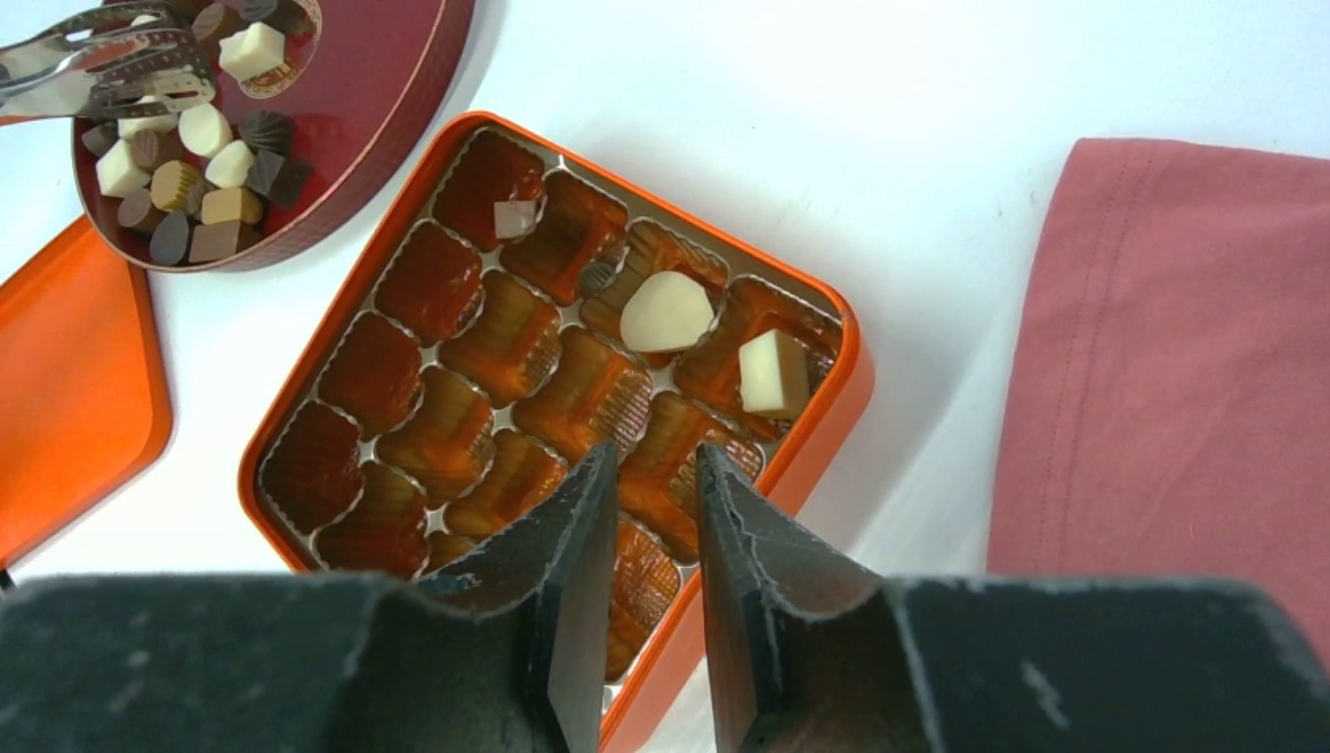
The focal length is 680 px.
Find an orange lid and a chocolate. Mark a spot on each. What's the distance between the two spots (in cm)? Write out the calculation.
Orange lid: pixel (85, 400), depth ≈ 40.1 cm
Chocolate: pixel (279, 176), depth ≈ 35.7 cm
Difference across the image ≈ 18.6 cm
Depth difference = 40.1 - 35.7 = 4.4 cm
Straight-line distance = sqrt(difference across the image^2 + depth difference^2) = sqrt(18.6^2 + 4.4^2) = 19.1 cm
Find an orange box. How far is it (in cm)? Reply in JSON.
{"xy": [555, 369], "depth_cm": 24.2}
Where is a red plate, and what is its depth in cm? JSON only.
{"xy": [363, 82], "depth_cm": 37.0}
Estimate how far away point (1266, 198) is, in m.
0.21
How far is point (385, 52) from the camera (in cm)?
36.8
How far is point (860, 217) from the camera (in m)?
0.26
